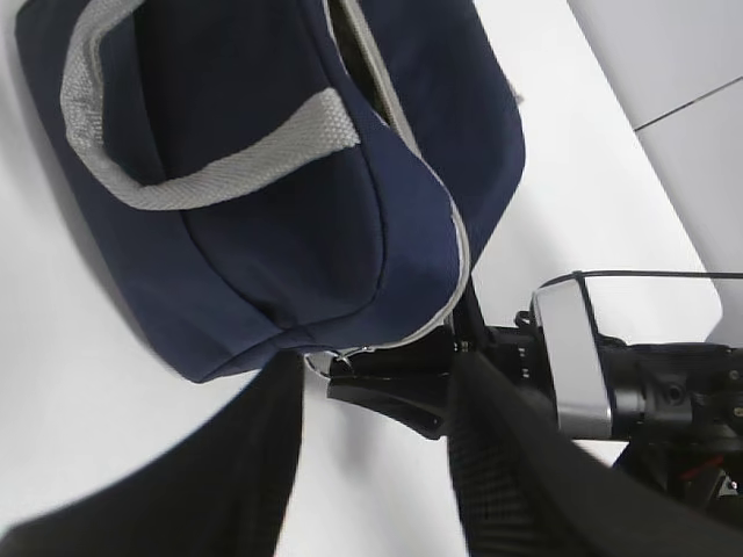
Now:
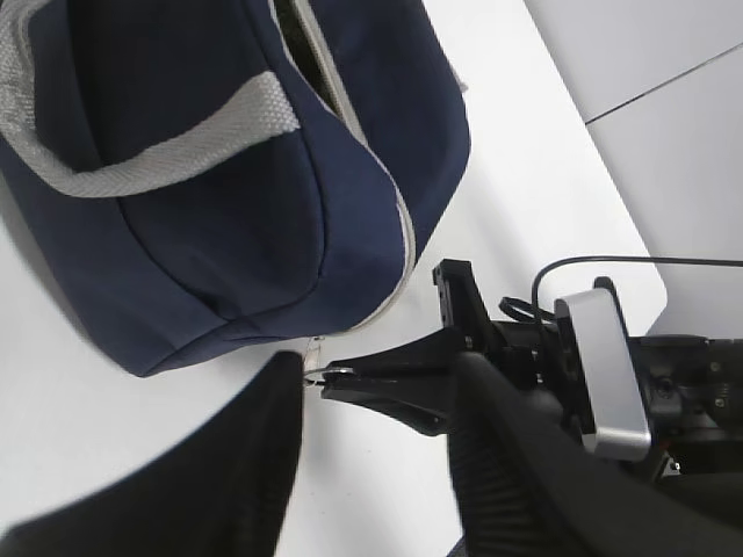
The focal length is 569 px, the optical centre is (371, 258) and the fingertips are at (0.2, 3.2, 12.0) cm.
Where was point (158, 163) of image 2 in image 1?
[221, 177]
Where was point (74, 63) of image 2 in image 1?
[141, 80]
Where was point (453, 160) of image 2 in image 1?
[508, 171]
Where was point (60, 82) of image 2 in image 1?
[128, 99]
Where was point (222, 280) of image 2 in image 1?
[280, 290]
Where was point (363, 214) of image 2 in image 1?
[421, 226]
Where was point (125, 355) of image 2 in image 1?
[183, 361]
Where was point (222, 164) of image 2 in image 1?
[283, 179]
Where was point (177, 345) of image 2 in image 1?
[233, 352]
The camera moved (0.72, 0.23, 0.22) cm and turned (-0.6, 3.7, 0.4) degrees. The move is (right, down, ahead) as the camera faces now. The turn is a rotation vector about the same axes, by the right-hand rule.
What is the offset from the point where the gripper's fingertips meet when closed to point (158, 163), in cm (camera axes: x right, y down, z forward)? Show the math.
Match in image 1: (221, 177)
Lens distortion: small
Corrected for the turn = (221, 177) rotated by (0.6, -3.7, -0.4) degrees = (180, 170)
Disparity in x = 180 - 158 = 22 px
Pixels from centre = 180 - 371 = -191 px
Depth = (focal length · move right - pixels from centre · move ahead) / disparity = (569 · 0.72 - (-191) · 0.22) / 22 = (409.68 - (-42.02)) / 22 = 451.7 / 22 = 20.5 cm
Right of the camera = (x - centre x) · depth / focal length = (158 - 371) · 20.5 / 569 = -7.7 cm
Down from the camera = (y - centre y) · depth / focal length = (163 - 258) · 20.5 / 569 = -3.4 cm
Offset = (right, down, depth) - fingertips = (-7.7, -3.4, 20.5) - (0.2, 3.2, 12.0) = (-7.9, -6.6, 8.5) cm
Would the fingertips close on that exact spot? no
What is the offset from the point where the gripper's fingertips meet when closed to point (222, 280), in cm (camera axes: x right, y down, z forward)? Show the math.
Match in image 1: (280, 290)
Lens distortion: small
Corrected for the turn = (280, 290) rotated by (0.6, -3.7, -0.4) degrees = (242, 285)
Disparity in x = 242 - 222 = 20 px
Pixels from centre = 242 - 371 = -129 px
Depth = (focal length · move right - pixels from centre · move ahead) / disparity = (569 · 0.72 - (-129) · 0.22) / 20 = (409.68 - (-28.38)) / 20 = 438.06 / 20 = 21.9 cm
Right of the camera = (x - centre x) · depth / focal length = (222 - 371) · 21.9 / 569 = -5.7 cm
Down from the camera = (y - centre y) · depth / focal length = (280 - 258) · 21.9 / 569 = 0.8 cm
Offset = (right, down, depth) - fingertips = (-5.7, 0.8, 21.9) - (0.2, 3.2, 12.0) = (-5.9, -2.4, 9.9) cm
Would the fingertips close on that exact spot? no
